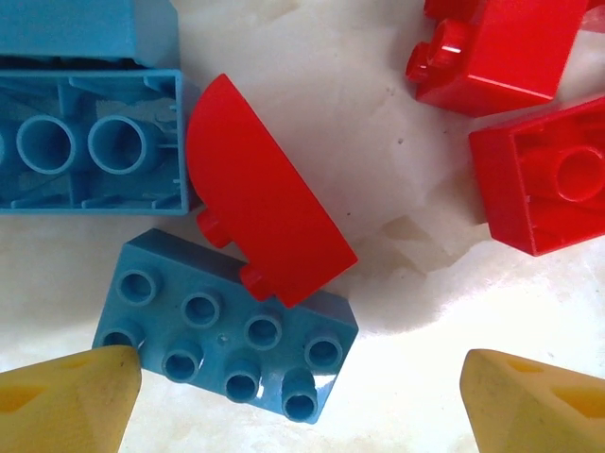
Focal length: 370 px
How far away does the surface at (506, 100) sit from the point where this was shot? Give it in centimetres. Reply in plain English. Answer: Approximately 8.0 cm.
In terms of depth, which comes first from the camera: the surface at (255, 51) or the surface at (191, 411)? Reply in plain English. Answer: The surface at (255, 51), by the look of it.
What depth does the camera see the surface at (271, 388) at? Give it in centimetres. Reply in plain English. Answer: Depth: 10.2 cm.
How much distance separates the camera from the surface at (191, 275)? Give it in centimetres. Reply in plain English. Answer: Maybe 9.5 cm.
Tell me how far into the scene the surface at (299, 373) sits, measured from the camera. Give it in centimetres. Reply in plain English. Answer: Roughly 10.0 cm from the viewpoint.
